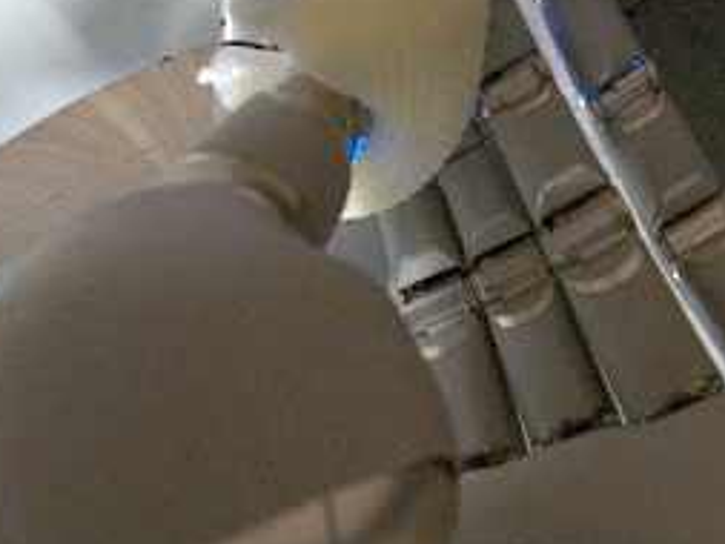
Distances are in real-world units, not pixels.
Compute the norm of the vector from point x=603, y=204 to point x=545, y=121. Roughly is fine. Answer: 2 centimeters
Less than 6.3 centimeters between the lens and point x=594, y=230? True or false? Answer: False
camera to point x=651, y=193 distance pls
Roughly is fine. Answer: 10 centimeters
Estimate how far from the lens point x=93, y=110 is. Roughly is fine. Answer: 38 centimeters
Point x=500, y=519 further away than point x=571, y=413? True or false? Answer: False
